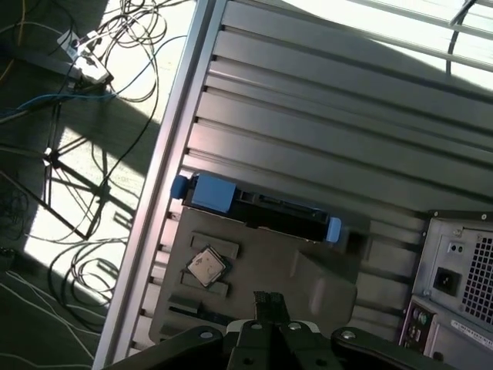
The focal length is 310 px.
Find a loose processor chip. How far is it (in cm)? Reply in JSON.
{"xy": [206, 267], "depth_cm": 34.2}
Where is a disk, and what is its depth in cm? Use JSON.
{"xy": [258, 210], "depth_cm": 21.0}
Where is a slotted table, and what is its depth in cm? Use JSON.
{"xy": [347, 101], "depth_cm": 37.0}
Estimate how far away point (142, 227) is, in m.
0.362
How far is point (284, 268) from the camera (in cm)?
35.5
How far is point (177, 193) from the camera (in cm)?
20.1
